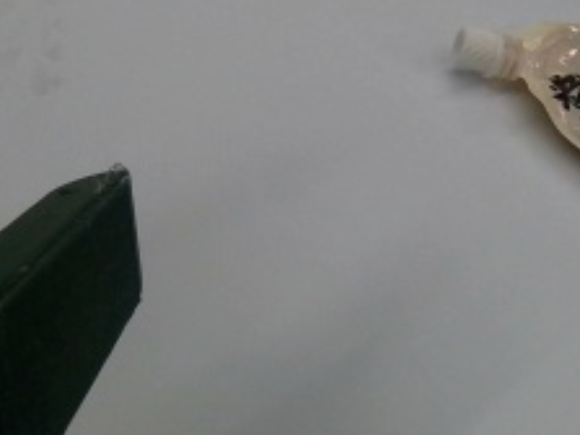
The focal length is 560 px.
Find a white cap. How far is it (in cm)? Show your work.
Location: (485, 53)
Edge pixels: (454, 45), (514, 60)
Apparent size = sqrt((514 - 454)^2 + (60 - 45)^2) = 62 px
True size: about 2.6 cm
Distance = focal length * true size / apparent size = 560 * 2.6 / 62 = 23.5 cm
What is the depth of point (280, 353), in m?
0.164
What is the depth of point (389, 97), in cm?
24.0
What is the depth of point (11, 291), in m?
0.062
